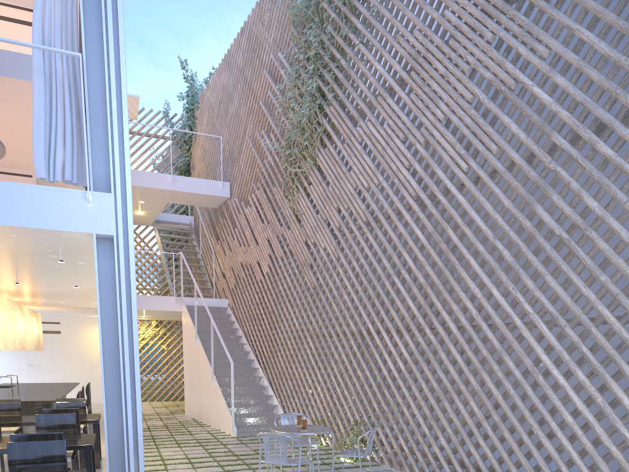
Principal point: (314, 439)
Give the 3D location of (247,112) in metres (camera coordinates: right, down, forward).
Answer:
(-0.72, -3.48, 5.38)

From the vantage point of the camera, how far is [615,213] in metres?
3.13

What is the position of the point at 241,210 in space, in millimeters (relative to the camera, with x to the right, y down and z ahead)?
(-807, -2514, 5556)

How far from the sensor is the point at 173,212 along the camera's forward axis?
792 centimetres

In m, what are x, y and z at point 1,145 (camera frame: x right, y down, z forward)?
(-1.50, -1.41, 2.43)

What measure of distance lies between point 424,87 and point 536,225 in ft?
3.92

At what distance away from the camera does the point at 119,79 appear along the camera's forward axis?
207cm

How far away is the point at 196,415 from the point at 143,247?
330 cm

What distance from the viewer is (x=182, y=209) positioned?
24.7 ft

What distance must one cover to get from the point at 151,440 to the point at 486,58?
3457 mm

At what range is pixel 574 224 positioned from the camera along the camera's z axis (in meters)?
2.18

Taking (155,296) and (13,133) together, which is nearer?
(13,133)

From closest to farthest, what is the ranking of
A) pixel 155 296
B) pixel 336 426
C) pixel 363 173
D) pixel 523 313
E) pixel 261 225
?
1. pixel 523 313
2. pixel 363 173
3. pixel 336 426
4. pixel 261 225
5. pixel 155 296

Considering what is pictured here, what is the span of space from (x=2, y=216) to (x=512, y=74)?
2317mm

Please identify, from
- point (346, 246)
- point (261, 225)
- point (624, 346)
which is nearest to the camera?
point (624, 346)

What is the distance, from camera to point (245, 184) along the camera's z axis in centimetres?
554

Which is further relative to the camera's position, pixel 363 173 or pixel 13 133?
pixel 13 133

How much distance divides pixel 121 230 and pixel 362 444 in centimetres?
207

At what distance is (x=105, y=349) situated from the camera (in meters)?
2.25

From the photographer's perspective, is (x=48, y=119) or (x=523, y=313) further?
(x=523, y=313)

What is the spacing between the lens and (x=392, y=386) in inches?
131

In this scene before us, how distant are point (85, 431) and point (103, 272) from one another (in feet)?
5.16

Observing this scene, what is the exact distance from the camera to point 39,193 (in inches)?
79.2
